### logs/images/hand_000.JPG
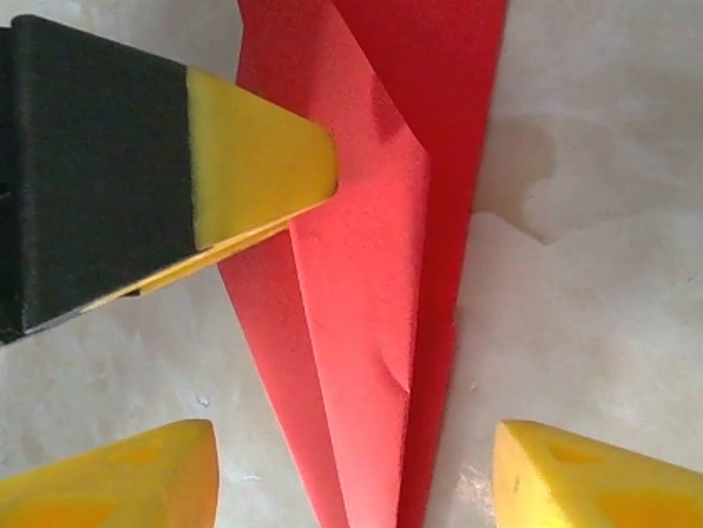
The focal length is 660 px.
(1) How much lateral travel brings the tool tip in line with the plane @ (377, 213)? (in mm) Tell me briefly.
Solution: Approximately 6 millimeters right.
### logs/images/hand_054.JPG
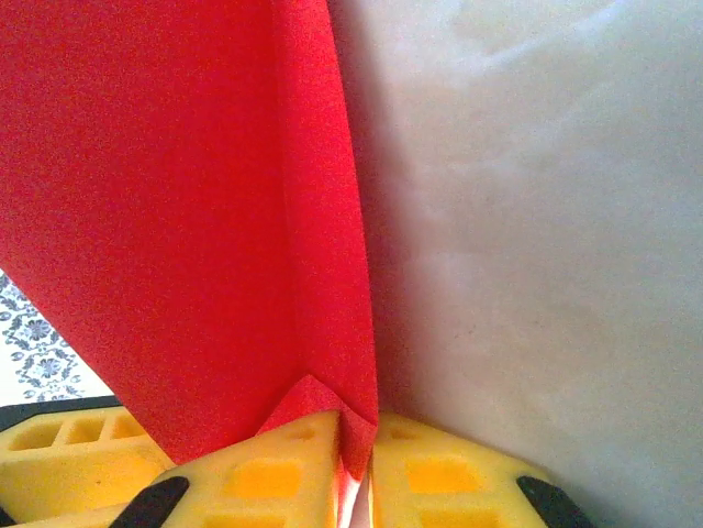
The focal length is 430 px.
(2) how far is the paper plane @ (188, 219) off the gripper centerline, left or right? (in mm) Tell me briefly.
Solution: From here, 34 millimeters left.
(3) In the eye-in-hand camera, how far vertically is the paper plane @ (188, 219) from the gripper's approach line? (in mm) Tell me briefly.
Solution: Around 43 millimeters up, I think.
